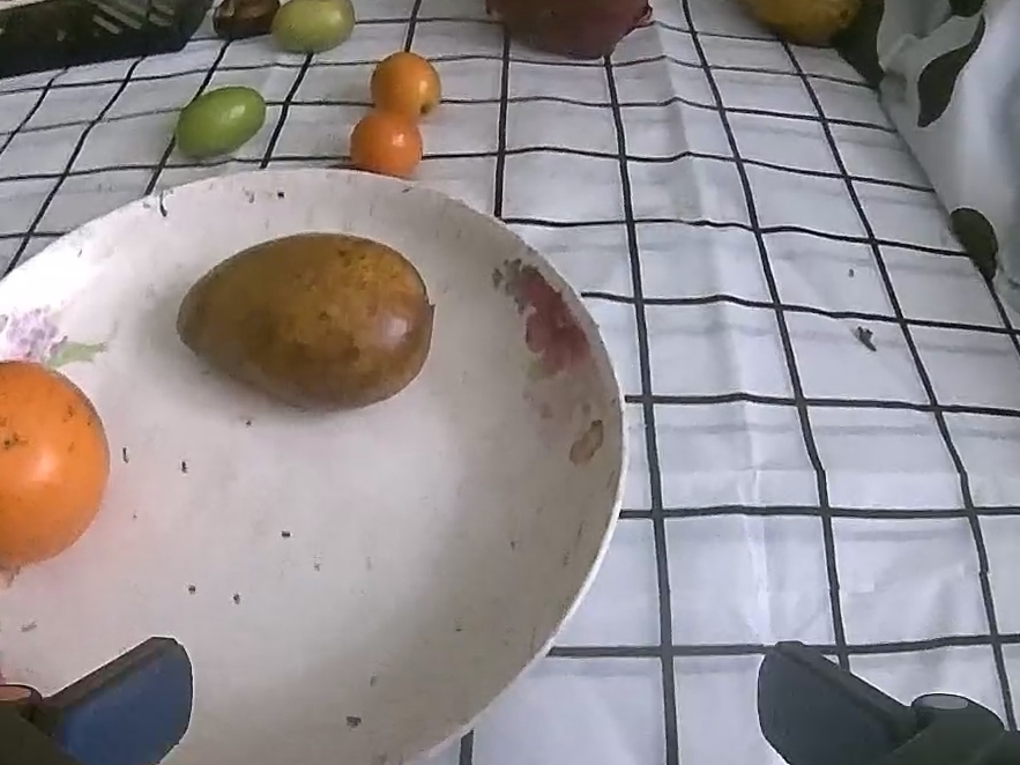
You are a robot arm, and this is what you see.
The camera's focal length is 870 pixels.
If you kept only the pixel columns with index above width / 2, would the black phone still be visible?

No.

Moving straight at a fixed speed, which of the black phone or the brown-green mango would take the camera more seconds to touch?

The black phone.

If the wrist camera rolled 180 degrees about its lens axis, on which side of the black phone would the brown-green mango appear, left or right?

Left.

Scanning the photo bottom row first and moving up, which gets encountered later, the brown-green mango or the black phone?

The black phone.

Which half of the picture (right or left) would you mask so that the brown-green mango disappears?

Left.

